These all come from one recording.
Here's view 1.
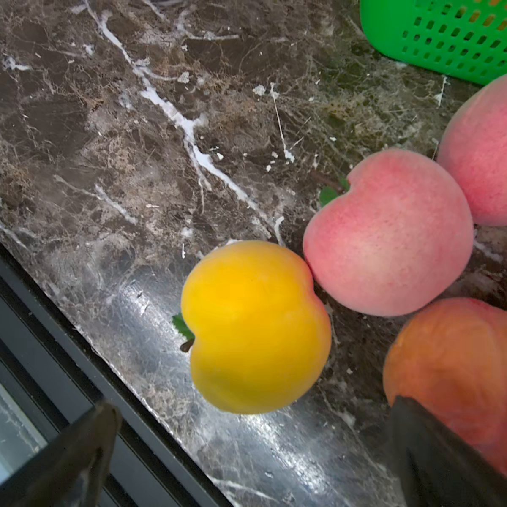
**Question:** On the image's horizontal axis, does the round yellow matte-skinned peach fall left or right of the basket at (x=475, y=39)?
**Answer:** left

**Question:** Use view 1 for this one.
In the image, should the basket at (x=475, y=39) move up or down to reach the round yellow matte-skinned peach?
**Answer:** down

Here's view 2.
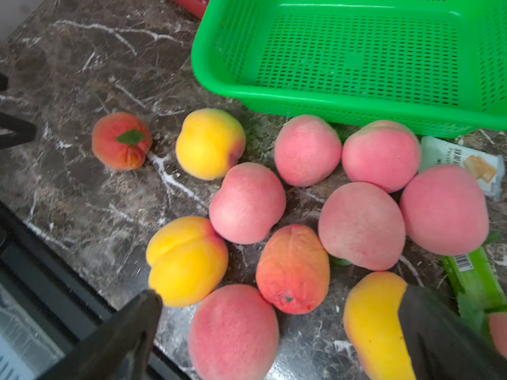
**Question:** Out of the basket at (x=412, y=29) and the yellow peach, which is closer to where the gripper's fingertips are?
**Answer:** yellow peach

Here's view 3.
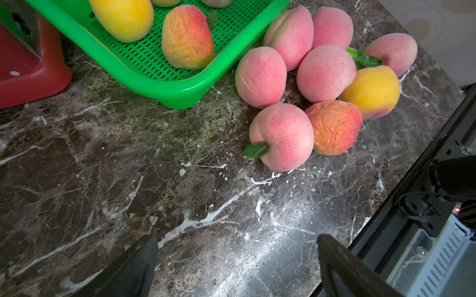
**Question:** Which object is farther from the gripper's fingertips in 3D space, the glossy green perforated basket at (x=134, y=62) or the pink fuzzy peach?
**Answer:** glossy green perforated basket

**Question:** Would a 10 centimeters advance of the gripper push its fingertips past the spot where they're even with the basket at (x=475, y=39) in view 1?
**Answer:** no

